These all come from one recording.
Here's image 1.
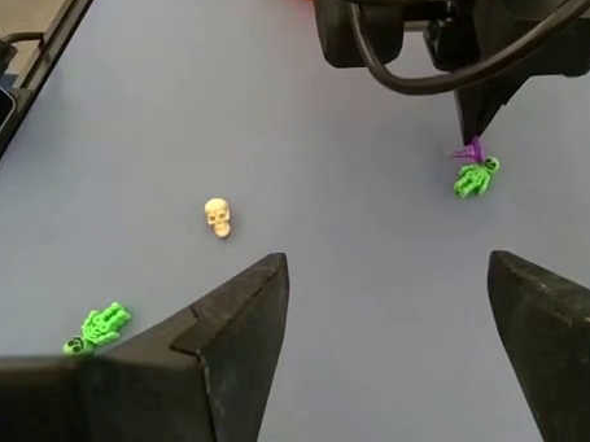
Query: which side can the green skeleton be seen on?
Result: right
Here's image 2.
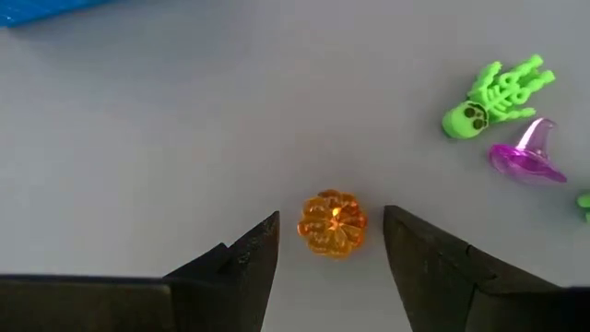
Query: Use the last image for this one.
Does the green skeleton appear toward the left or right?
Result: right
